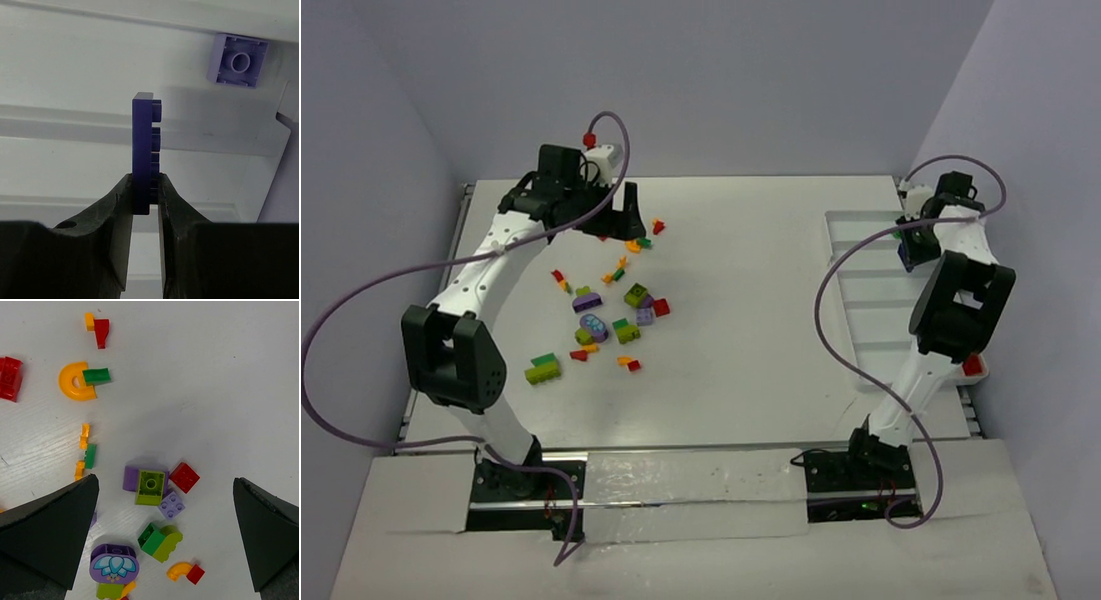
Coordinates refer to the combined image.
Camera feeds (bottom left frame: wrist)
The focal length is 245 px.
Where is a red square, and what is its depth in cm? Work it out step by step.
Location: (185, 477)
Opposite edges: (174, 468), (193, 485)
Size in pixels = sqrt((193 - 174)^2 + (485 - 468)^2) = 25 px
True size ≈ 3.6 cm
Distance = focal length * true size / size in pixels = 245 * 3.6 / 25 = 35.3 cm
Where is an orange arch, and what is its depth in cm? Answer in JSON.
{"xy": [76, 382], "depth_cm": 31.1}
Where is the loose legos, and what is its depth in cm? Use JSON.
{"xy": [149, 485], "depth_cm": 31.5}
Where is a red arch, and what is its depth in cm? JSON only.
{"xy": [1, 377], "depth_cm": 27.6}
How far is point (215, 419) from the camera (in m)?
0.373
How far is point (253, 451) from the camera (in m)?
0.396
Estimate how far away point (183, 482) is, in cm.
34.4
